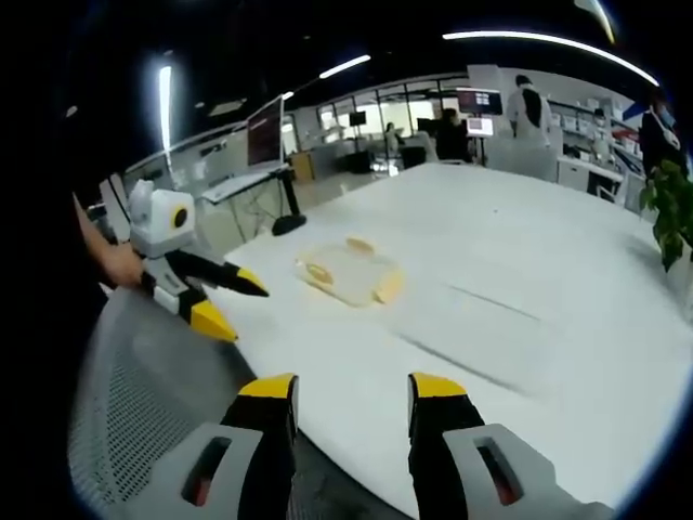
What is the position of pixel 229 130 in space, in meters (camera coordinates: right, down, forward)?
(-2.788, -3.164, 4.076)

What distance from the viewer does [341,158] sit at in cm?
481.6

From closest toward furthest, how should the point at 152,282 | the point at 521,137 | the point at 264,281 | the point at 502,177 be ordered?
the point at 152,282
the point at 264,281
the point at 502,177
the point at 521,137

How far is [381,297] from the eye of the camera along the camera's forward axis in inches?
12.16

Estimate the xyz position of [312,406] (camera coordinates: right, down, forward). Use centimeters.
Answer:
(-3.7, 13.8, 19.6)

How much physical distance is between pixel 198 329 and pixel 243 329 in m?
0.123

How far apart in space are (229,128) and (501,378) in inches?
231.82

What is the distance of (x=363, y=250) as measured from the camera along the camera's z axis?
0.401 m

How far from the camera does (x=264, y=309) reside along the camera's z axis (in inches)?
13.14

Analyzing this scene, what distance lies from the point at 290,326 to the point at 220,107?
5.559 m

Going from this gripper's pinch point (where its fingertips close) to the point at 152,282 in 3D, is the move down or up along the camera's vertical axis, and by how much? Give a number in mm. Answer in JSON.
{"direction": "up", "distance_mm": 40}

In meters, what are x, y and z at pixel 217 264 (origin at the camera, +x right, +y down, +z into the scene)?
(-0.166, -0.003, 0.254)

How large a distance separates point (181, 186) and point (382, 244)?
5557 millimetres

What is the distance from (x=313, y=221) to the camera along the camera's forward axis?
610 mm

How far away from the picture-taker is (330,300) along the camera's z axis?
12.81 inches

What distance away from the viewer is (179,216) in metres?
0.195

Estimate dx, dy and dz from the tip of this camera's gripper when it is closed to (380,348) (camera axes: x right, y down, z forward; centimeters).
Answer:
(2.3, 3.5, 11.6)

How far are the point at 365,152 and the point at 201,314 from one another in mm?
5127

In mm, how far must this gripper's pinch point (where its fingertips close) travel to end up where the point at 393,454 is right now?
106

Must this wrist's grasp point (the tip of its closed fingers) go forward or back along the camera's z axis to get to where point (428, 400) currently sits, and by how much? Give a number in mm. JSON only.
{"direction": "back", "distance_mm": 49}

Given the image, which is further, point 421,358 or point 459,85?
point 459,85

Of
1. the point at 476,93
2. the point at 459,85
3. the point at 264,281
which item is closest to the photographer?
the point at 264,281

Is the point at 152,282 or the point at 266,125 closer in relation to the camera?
the point at 152,282

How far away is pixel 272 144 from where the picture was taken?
2.145 feet

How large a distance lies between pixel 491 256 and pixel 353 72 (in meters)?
5.940

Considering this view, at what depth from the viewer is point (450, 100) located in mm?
3856
